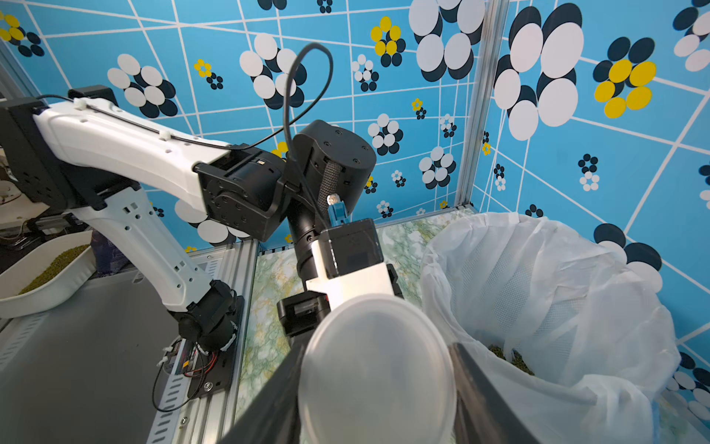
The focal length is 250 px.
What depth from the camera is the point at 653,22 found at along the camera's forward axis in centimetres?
37.9

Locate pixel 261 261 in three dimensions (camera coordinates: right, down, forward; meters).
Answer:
(-0.300, 0.117, 0.695)

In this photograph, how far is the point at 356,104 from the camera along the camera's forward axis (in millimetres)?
649

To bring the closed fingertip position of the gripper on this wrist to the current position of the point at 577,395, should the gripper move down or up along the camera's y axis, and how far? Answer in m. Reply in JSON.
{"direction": "down", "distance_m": 0.081}

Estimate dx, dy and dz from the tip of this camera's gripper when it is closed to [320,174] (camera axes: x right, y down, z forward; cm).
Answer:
(-4.0, -8.3, 10.5)

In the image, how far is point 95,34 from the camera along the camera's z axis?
0.453 metres

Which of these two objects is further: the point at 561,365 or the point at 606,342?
the point at 561,365

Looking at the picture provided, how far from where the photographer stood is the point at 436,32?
61.6 centimetres

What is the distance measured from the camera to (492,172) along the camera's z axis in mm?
759

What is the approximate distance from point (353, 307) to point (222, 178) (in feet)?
0.623

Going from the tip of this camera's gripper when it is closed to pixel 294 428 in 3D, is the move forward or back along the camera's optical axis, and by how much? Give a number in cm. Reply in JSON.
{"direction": "back", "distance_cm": 2.2}

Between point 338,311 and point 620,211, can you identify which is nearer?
point 338,311

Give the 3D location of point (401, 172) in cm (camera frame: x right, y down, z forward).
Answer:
(10.4, -13.4, 79.8)

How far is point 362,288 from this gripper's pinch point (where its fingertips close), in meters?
0.039

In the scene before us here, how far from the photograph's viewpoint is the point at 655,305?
0.249 meters

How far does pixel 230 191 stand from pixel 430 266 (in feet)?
0.748

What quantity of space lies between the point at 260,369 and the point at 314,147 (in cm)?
45.6

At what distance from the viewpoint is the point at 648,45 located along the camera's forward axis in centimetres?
38.9

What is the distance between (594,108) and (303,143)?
57.2 cm

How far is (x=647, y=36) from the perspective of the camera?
388 mm

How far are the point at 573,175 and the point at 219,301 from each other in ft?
2.506

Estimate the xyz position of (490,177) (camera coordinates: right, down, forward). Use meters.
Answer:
(0.376, -0.116, 0.771)

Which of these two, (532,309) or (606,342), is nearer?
(606,342)

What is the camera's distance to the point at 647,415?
0.189 meters

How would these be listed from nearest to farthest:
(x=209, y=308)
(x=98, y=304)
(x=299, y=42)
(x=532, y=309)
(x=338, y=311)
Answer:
(x=338, y=311)
(x=532, y=309)
(x=209, y=308)
(x=299, y=42)
(x=98, y=304)

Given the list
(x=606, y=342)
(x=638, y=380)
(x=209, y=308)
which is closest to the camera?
(x=638, y=380)

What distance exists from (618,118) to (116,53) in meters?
0.941
